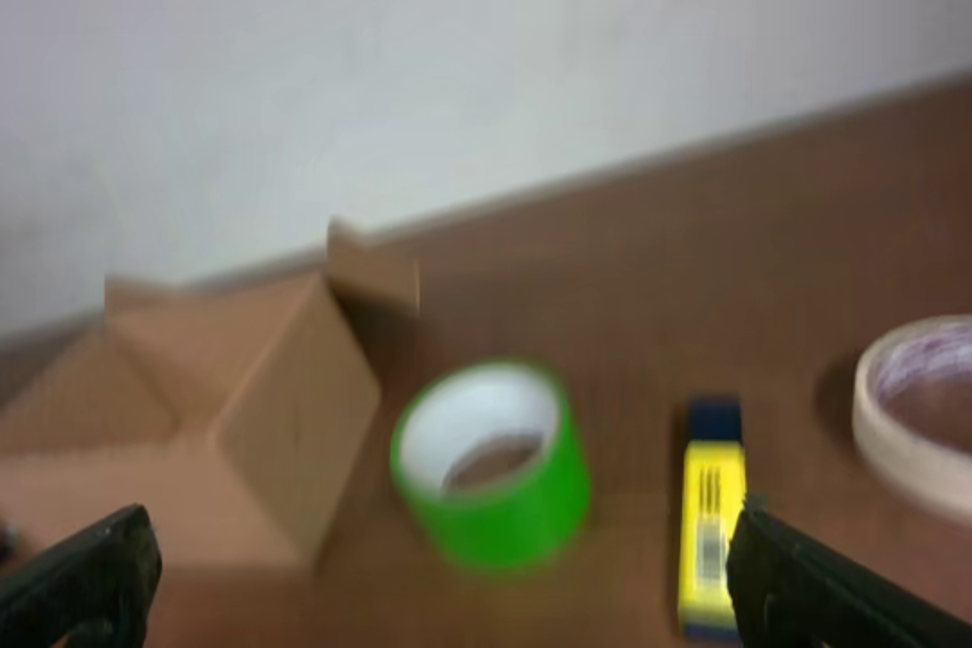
[request] Straight-line distance, gripper fingertips to the yellow highlighter?
[reply] 199 mm from the fingertips.
[request] The box at <195, 414> sits on which side of the fingers, left or right?
[reply] It's left for the box at <195, 414>.
[request] How much farther forward along the tool axis is the box at <195, 414> than the fingertips?
[reply] 315 mm or so.
